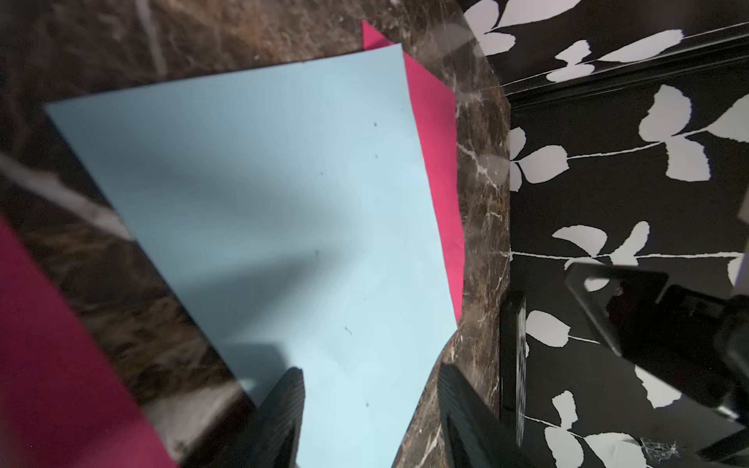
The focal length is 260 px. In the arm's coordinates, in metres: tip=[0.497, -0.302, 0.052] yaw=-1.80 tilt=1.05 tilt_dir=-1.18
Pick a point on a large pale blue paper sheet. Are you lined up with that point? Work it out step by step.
Large pale blue paper sheet: pixel (258, 172)
Where the gripper would land if lowered vertically: (316, 357)
Offset right in the image ≈ -0.029 m
Offset up in the image ≈ 0.067 m
Image right, in the arm's axes = (cos(yaw), sin(yaw)) = (cos(-1.80), sin(-1.80)) = (-0.227, -0.974)
Image up, in the arm's axes = (-sin(yaw), cos(yaw)) = (0.974, -0.227)
Move = offset right · image right + offset up · image up = -0.029 · (-0.227, -0.974) + 0.067 · (0.974, -0.227) = (0.072, 0.013) m
Target = tip + move = (0.497, -0.302) + (0.072, 0.013) = (0.569, -0.289) m
Length of the move = √(0.072² + 0.013²) = 0.073 m
Lined up (within 0.02 m)? 0.073 ≥ 0.02, so no
